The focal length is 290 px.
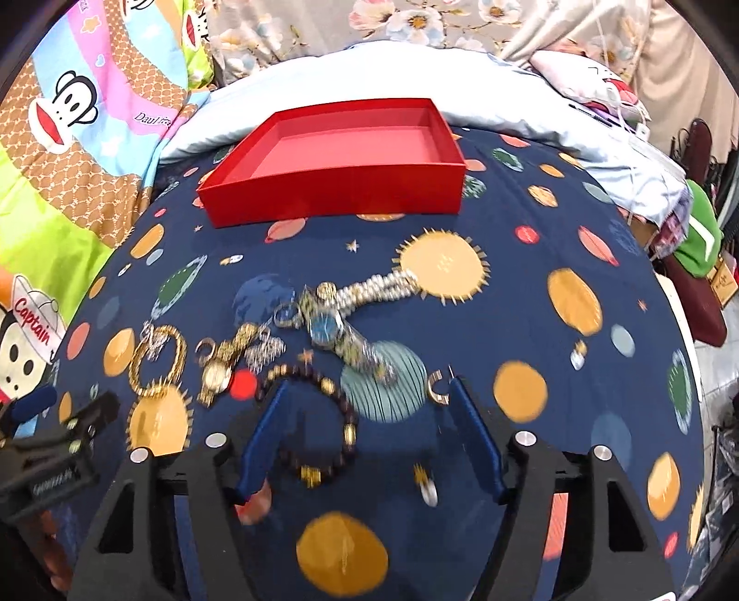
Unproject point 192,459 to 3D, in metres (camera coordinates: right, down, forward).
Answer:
(-0.050, 0.042, 0.061)

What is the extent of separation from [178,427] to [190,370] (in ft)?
0.137

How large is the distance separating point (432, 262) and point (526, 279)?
73mm

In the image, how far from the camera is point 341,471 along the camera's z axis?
0.130m

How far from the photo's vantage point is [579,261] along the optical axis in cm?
19.6

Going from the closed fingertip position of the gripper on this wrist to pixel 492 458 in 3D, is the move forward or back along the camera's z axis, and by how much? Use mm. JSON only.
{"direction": "back", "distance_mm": 60}

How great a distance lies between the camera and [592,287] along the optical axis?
18.1 centimetres

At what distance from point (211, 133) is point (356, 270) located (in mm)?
428

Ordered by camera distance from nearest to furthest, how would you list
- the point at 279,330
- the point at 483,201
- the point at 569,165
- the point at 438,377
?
the point at 438,377 → the point at 279,330 → the point at 483,201 → the point at 569,165

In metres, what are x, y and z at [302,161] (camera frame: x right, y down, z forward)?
(-0.087, -0.189, 0.319)

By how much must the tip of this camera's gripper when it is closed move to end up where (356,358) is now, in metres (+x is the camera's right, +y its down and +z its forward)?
(-0.010, -0.009, 0.032)

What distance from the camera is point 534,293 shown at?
0.596ft

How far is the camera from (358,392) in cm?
15.5

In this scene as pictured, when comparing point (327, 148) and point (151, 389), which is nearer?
point (151, 389)

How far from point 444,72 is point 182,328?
85.7 centimetres

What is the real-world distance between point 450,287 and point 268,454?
0.152m

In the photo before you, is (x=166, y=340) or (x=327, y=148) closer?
(x=166, y=340)

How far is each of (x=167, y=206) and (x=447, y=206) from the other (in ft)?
1.215

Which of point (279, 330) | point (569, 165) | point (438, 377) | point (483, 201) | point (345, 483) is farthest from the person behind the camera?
point (569, 165)

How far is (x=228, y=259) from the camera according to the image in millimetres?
225

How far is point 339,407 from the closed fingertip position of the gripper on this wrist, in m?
0.031

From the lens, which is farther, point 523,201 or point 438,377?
point 523,201

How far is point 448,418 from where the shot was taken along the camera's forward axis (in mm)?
142

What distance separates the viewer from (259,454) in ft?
0.250

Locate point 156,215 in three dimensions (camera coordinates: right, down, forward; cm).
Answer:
(-30.2, -13.5, 30.4)

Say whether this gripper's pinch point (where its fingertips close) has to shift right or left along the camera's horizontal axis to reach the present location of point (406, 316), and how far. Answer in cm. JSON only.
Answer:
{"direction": "right", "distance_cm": 2.1}

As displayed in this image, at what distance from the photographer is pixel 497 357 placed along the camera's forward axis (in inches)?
6.25
